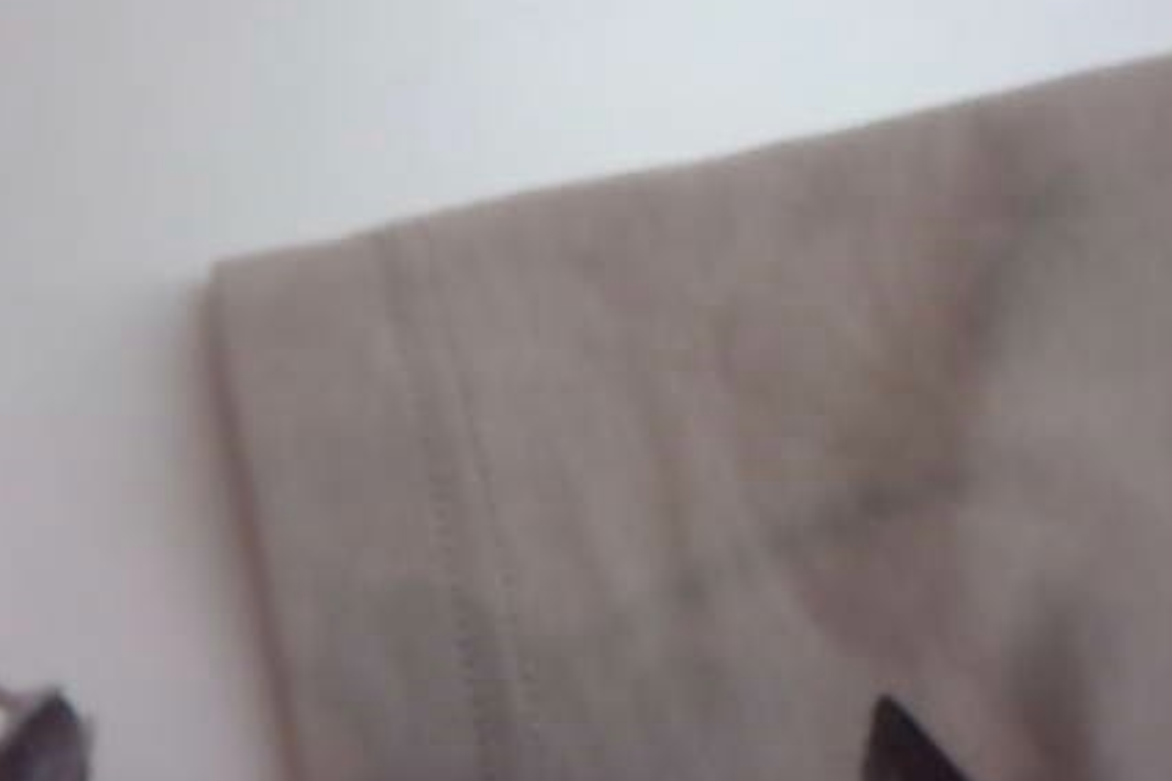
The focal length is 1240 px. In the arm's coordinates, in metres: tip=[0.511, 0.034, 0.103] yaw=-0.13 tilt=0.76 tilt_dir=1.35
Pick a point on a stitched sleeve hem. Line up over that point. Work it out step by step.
Stitched sleeve hem: at (466, 595)
Going straight down, the gripper lands at: (462, 672)
Error right in the image ≈ 0.000 m
Error up in the image ≈ 0.009 m
Image right, in the arm's axes = (cos(yaw), sin(yaw)) = (cos(-0.13), sin(-0.13)) = (0.992, -0.130)
Image up, in the arm's axes = (-sin(yaw), cos(yaw)) = (0.130, 0.992)
Move = error right · image right + error up · image up = 0.000 · (0.992, -0.130) + 0.009 · (0.130, 0.992) = (0.001, 0.009) m
Target = tip + move = (0.511, 0.034) + (0.001, 0.009) = (0.512, 0.043) m
Length of the move = √(0.001² + 0.009²) = 0.009 m
Lined up to begin with (within 0.02 m)? 0.009 < 0.02, so yes
